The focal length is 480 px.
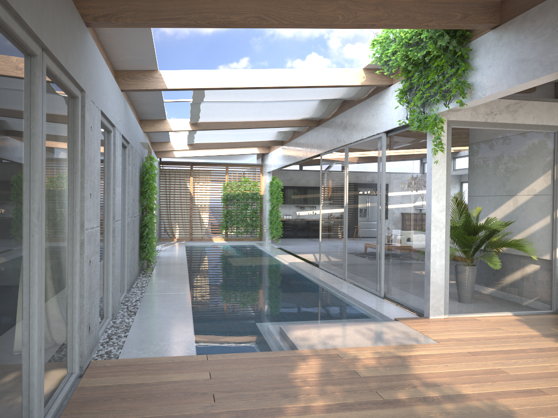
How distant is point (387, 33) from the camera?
6433 mm

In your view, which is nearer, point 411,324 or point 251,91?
point 411,324

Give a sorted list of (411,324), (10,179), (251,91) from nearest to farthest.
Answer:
(10,179)
(411,324)
(251,91)

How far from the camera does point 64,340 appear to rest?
3840mm

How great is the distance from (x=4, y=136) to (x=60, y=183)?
1203 millimetres

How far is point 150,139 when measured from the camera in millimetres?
14264

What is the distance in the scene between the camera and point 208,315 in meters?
6.81

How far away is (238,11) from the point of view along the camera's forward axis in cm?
453

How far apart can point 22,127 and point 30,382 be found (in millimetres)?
1548

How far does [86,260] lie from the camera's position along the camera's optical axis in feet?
14.3

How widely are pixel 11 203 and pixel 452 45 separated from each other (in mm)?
4818

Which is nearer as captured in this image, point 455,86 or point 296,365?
point 296,365

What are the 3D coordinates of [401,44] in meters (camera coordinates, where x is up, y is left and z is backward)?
(2.10, -1.56, -6.17)

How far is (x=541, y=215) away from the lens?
22.3 ft

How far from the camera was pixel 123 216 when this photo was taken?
7741mm

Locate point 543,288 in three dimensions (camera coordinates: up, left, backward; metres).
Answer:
(-1.12, -3.74, -6.83)

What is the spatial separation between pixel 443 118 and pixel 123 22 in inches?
151

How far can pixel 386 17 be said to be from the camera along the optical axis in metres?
4.83

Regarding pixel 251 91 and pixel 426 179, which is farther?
pixel 251 91

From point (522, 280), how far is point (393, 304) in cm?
185

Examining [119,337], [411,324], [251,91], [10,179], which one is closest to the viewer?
[10,179]

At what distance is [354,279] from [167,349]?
4989 millimetres

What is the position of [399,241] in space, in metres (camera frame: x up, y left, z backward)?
(-0.51, -1.88, -7.54)
